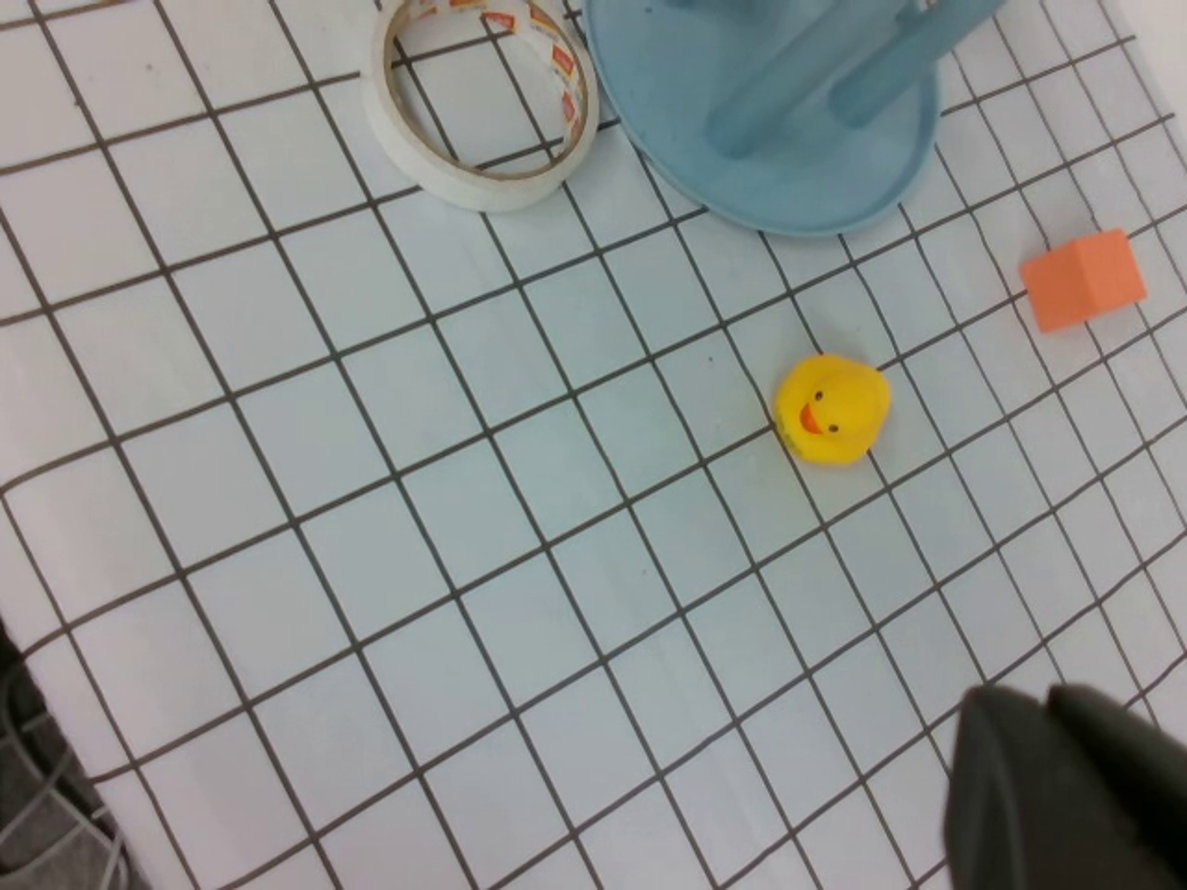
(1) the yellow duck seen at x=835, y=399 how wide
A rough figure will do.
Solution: about 4 centimeters
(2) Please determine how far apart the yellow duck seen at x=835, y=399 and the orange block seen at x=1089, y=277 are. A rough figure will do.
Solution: about 17 centimeters
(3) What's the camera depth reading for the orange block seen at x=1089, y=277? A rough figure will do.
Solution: about 53 centimeters
